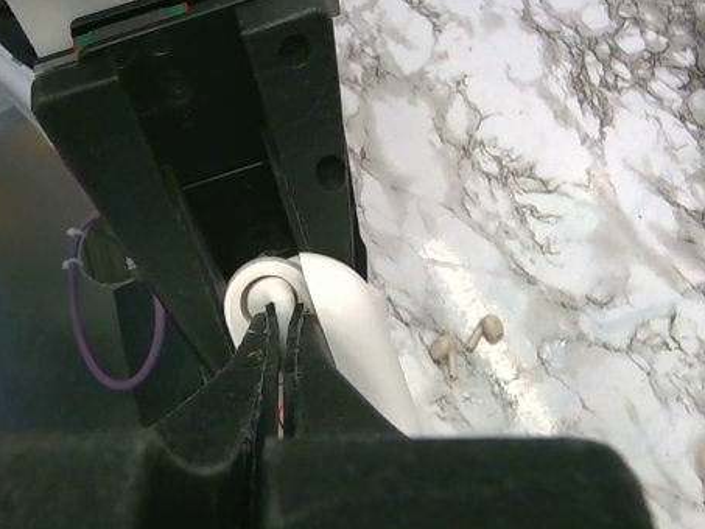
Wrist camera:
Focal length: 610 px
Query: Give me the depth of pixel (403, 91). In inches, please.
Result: ~22.9 inches.
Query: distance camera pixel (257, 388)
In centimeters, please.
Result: ~9.6 centimeters.
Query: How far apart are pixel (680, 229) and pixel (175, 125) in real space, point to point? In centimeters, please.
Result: ~42.9 centimeters.
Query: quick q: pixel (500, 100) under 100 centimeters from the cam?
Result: Yes.
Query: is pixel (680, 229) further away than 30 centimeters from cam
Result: Yes.
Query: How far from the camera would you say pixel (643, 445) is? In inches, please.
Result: ~16.4 inches.
